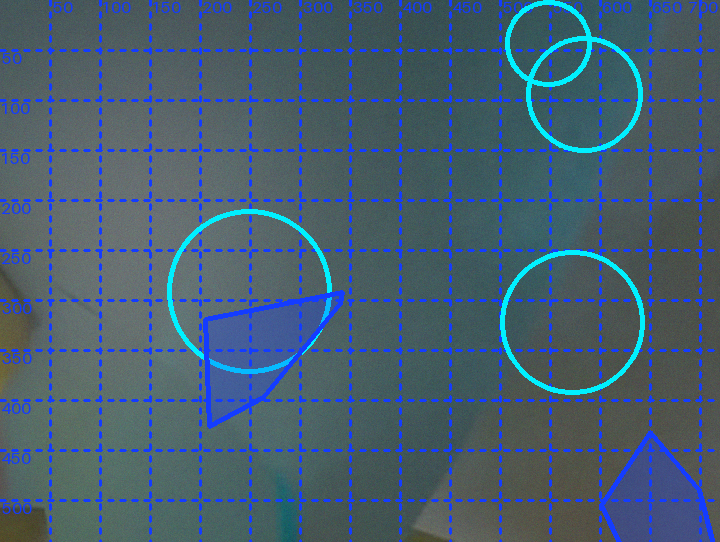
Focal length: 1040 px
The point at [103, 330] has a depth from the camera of 129 millimetres.
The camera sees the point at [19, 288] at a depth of 139 millimetres.
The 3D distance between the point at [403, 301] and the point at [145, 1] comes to 37 millimetres.
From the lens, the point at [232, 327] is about 110 millimetres away.
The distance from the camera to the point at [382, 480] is 103 millimetres.
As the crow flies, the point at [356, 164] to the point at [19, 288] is 70 millimetres.
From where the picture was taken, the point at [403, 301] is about 93 millimetres away.
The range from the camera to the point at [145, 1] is 96 millimetres.
